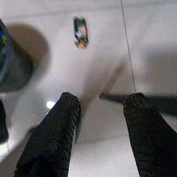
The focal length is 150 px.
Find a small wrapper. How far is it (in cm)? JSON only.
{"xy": [81, 32], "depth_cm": 60.6}
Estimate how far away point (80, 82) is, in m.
0.623
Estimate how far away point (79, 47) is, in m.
0.626
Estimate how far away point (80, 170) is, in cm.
60.9
